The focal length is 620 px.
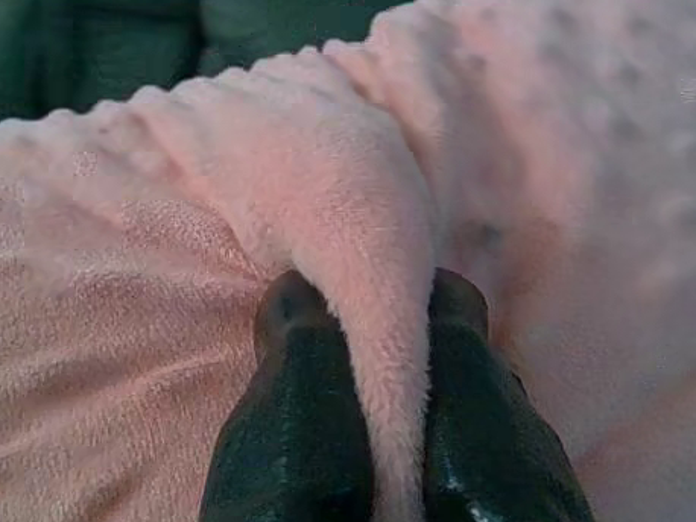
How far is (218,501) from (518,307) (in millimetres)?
65

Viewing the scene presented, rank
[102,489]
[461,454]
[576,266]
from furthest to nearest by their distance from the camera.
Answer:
1. [576,266]
2. [102,489]
3. [461,454]

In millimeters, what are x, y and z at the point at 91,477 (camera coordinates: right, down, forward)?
(-35, 29, 81)

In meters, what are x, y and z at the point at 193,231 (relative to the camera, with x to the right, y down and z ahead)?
(-0.027, -0.005, 0.107)

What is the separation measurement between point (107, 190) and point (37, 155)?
0.02m

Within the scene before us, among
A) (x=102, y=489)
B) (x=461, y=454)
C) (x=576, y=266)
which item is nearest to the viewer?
(x=461, y=454)

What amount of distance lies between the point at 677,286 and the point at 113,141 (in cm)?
10.9

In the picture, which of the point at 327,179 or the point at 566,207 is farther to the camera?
the point at 566,207

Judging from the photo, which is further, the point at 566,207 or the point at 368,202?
the point at 566,207

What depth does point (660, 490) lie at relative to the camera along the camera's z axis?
0.309 feet

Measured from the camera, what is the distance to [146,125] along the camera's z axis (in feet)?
0.42

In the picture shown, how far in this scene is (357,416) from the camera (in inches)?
2.48

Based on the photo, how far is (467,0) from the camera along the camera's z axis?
14.7 cm

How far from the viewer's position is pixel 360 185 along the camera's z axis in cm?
8.4

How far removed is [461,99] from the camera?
12.4 cm

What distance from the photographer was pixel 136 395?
91mm

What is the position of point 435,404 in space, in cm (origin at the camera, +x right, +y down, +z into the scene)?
(0.9, 1.5, 6.3)

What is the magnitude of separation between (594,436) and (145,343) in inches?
2.87

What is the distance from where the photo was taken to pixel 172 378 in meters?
0.09

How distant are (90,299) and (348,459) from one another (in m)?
0.06

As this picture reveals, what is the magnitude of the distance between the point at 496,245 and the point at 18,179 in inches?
3.48

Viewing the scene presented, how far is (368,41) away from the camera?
0.14m

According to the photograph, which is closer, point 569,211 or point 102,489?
point 102,489
